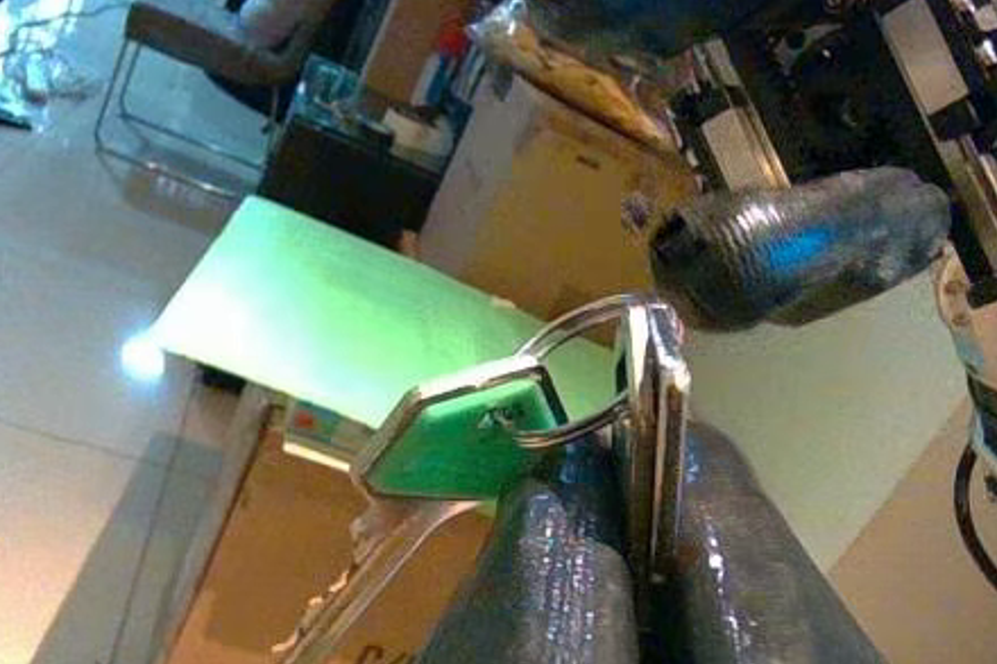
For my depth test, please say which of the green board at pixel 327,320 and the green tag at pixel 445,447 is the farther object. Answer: green board
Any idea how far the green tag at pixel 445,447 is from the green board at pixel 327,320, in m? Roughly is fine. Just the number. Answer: 0.81
